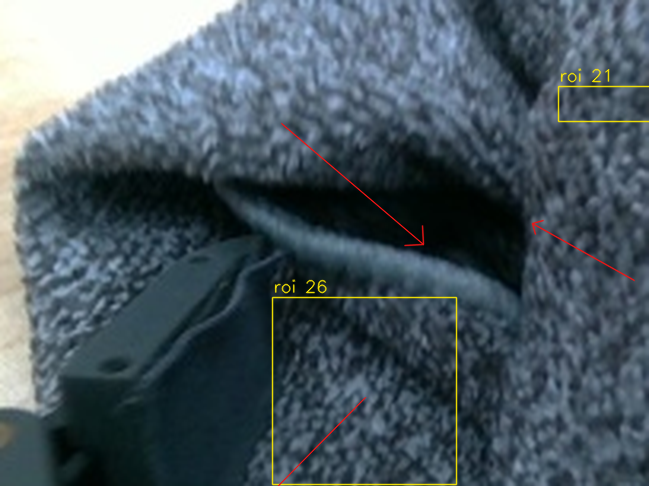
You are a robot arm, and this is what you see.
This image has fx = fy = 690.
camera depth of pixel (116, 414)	6.8 cm.
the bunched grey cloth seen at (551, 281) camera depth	6.9 cm.
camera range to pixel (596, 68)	6.5 cm.
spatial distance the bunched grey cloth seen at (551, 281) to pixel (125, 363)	4.3 cm.
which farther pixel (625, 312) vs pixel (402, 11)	Pixel (402, 11).
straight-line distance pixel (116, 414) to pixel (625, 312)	4.8 cm.
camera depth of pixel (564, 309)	6.7 cm.
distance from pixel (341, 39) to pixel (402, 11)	0.9 cm.
